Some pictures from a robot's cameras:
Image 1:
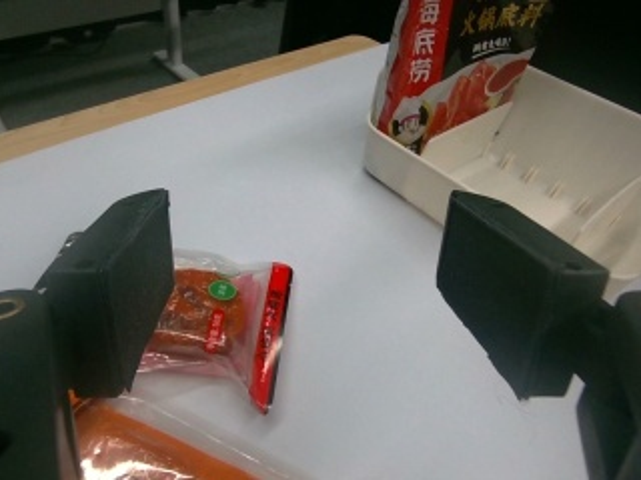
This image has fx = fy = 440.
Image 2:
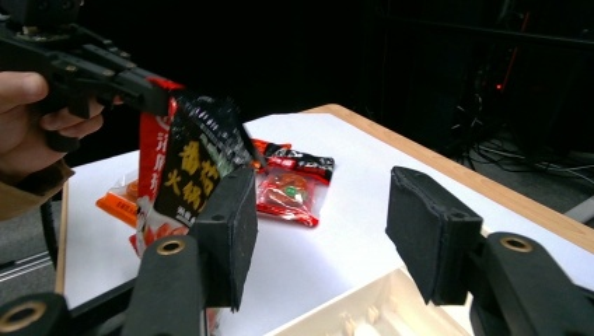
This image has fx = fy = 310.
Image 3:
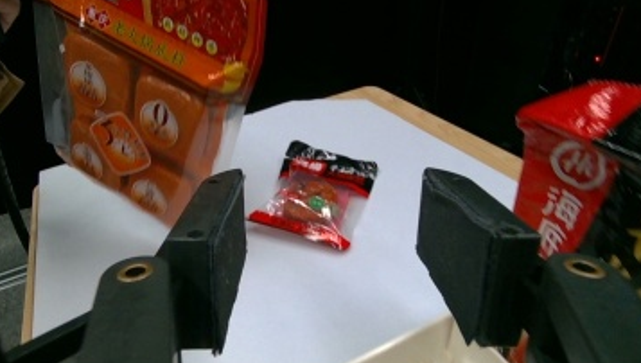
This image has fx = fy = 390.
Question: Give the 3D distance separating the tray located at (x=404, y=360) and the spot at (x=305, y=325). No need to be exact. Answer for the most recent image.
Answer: 9 cm

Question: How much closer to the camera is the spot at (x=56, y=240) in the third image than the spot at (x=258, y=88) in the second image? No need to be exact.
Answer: 101 cm

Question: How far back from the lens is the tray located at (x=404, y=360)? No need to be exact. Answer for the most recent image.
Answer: 26 cm

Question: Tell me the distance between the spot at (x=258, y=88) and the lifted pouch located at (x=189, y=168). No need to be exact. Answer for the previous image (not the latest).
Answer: 125 cm

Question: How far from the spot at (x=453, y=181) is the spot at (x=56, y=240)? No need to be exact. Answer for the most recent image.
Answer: 44 cm

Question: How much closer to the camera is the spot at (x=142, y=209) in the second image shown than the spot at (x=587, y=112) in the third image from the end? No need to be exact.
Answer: 10 cm

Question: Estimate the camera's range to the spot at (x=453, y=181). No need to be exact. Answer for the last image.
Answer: 9 cm

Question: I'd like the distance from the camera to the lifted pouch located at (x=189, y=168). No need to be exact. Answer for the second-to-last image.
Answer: 22 cm

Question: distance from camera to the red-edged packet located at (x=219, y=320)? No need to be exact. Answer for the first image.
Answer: 25 cm

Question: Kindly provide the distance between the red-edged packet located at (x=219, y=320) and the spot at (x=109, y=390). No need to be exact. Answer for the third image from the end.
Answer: 17 cm

